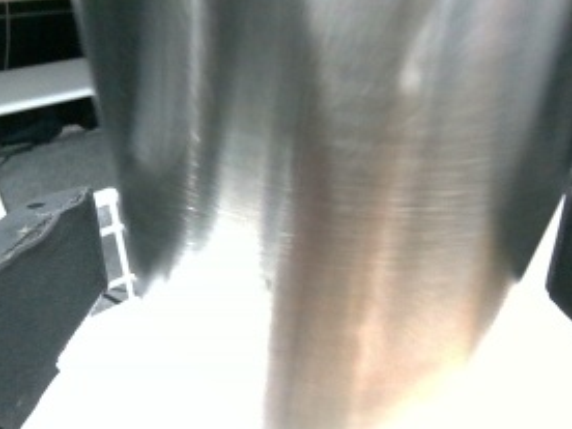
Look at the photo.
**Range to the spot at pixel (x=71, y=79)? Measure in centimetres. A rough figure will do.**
About 173 cm.

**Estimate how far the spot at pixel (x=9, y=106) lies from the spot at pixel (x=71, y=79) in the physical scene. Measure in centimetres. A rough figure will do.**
About 25 cm.

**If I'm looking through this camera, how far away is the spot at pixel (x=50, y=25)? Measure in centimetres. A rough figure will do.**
About 179 cm.

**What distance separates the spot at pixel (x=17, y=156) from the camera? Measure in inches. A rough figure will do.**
About 74 in.

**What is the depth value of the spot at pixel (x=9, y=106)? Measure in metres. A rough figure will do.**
About 1.59 m.

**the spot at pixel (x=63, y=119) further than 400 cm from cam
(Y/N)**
N.

